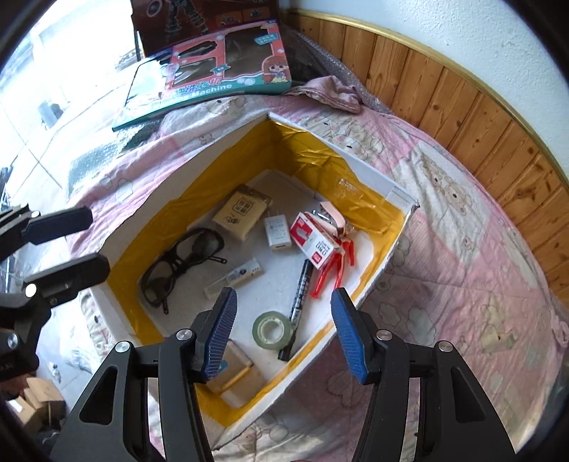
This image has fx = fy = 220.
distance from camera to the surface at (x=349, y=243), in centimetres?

30cm

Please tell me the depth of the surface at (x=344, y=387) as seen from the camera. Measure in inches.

9in

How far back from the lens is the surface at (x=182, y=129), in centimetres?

41cm

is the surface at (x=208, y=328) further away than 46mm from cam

yep

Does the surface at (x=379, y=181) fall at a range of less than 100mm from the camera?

nope

